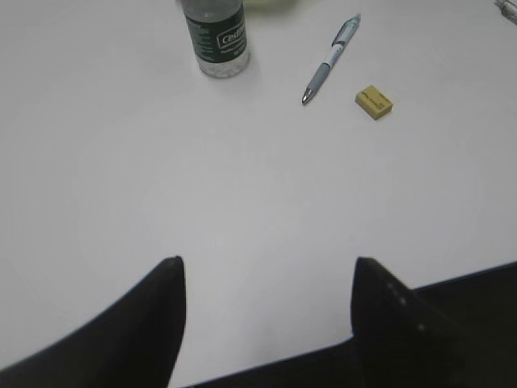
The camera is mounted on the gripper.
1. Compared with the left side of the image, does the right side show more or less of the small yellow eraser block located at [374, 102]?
More.
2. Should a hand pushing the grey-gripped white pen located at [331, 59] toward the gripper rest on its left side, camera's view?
No.
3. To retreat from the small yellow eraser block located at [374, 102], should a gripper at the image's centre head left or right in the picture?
Left.
